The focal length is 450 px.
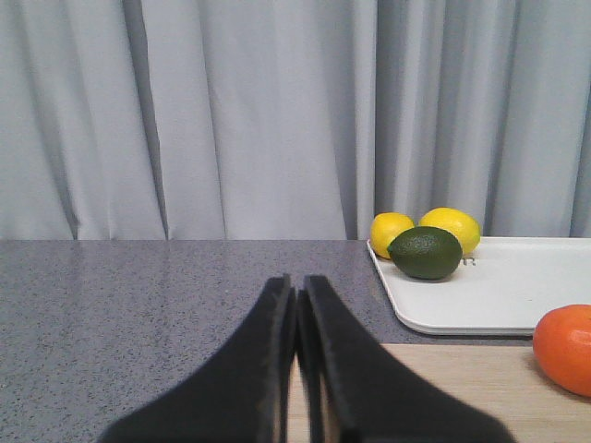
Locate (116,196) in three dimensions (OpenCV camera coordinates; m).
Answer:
(-0.270, -0.007, 0.685)

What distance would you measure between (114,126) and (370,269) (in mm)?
416

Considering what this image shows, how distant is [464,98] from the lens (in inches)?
27.31

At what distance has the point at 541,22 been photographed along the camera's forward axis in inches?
25.63

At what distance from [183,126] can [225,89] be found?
8.3 cm

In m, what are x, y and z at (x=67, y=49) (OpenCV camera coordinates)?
(-0.318, -0.211, 0.636)

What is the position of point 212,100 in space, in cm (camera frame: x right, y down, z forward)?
(-12.3, -14.8, 66.6)

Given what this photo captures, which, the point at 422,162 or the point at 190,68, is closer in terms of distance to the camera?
the point at 190,68

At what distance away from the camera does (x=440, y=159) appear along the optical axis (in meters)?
0.74

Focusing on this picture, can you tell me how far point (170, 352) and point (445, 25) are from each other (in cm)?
58.7

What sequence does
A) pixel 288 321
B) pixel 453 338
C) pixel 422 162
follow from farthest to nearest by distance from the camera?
pixel 422 162
pixel 453 338
pixel 288 321

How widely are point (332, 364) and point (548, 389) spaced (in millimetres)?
347

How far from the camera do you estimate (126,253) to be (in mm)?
659

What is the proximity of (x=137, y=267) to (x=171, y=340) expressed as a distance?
20.2 centimetres

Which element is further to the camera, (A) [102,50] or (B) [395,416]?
(A) [102,50]

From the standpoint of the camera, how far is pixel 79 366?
0.40m

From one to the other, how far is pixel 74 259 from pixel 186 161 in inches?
8.12

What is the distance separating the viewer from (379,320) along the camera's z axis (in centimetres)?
47.3

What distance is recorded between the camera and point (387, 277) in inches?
22.67

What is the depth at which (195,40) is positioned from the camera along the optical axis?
632 millimetres

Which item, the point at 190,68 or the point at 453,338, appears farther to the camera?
the point at 190,68

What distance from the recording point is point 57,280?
1.872 ft

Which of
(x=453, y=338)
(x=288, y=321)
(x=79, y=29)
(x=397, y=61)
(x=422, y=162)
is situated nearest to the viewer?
(x=288, y=321)
